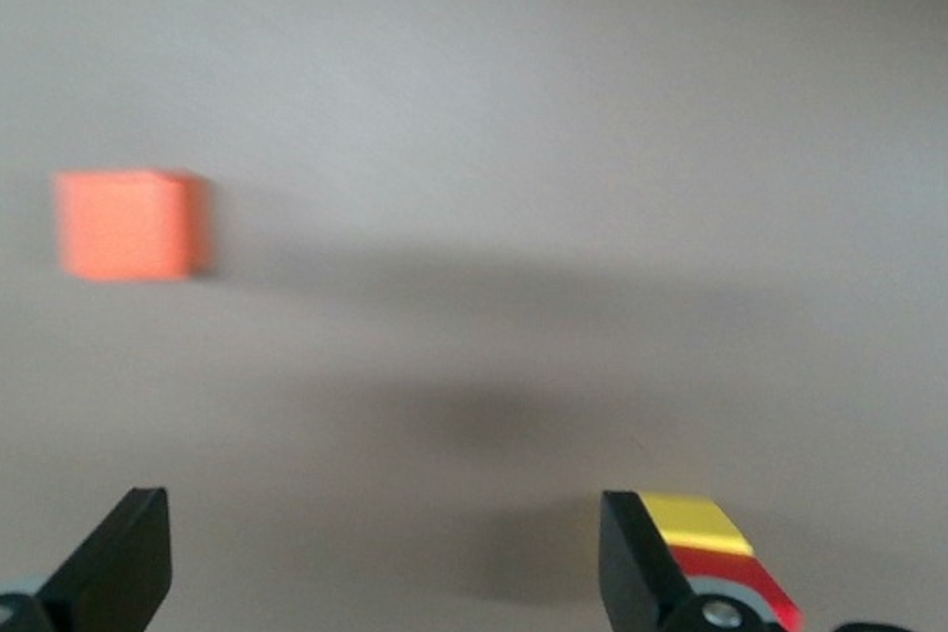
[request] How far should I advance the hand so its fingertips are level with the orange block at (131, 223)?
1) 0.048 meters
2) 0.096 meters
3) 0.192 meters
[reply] 3
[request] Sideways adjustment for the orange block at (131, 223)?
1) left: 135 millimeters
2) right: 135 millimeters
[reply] 1
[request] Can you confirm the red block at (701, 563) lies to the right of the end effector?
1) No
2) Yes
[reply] 2
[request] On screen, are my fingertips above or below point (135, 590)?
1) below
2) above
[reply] 2
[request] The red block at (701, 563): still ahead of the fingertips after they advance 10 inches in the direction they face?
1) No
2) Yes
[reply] 1
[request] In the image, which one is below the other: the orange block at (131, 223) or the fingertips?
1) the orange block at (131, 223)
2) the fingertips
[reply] 2
